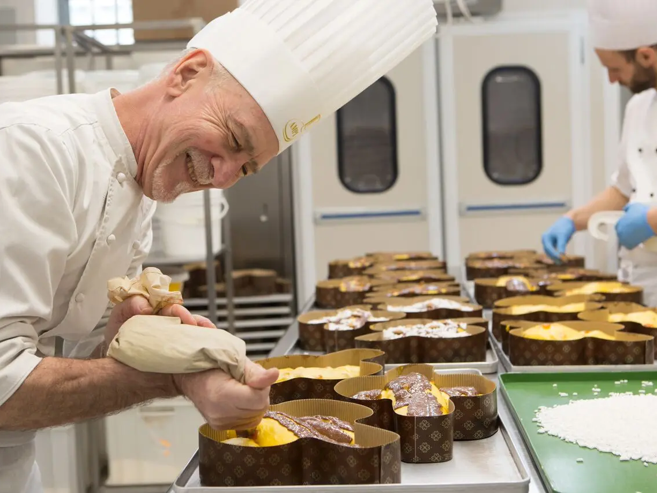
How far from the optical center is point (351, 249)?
5.41 m

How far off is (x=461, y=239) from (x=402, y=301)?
3.07 metres

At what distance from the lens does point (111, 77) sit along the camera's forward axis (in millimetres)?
3334

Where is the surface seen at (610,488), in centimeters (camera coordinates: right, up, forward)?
(39, -34, 103)

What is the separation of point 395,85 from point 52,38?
2.52 m

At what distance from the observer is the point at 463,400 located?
4.02 feet

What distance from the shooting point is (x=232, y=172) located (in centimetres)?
117

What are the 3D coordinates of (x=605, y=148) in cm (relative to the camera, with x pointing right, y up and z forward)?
(196, 69, 524)

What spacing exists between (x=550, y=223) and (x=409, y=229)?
1.00 meters

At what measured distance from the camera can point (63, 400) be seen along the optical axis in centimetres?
95

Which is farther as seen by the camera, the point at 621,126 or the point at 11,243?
the point at 621,126

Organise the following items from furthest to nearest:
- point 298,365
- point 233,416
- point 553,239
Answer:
point 553,239 → point 298,365 → point 233,416

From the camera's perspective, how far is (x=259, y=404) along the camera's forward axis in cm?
94

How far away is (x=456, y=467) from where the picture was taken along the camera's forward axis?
1.12 m

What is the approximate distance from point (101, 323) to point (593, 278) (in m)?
1.94

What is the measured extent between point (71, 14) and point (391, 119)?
2671 millimetres

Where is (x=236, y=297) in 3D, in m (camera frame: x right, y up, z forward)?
(-0.67, -0.37, 5.37)

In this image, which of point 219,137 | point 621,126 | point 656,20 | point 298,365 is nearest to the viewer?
point 219,137

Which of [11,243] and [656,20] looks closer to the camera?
[11,243]

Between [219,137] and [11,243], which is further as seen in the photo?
[219,137]

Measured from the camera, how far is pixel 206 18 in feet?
13.5

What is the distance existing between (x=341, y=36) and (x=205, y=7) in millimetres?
3061

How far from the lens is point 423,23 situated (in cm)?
141
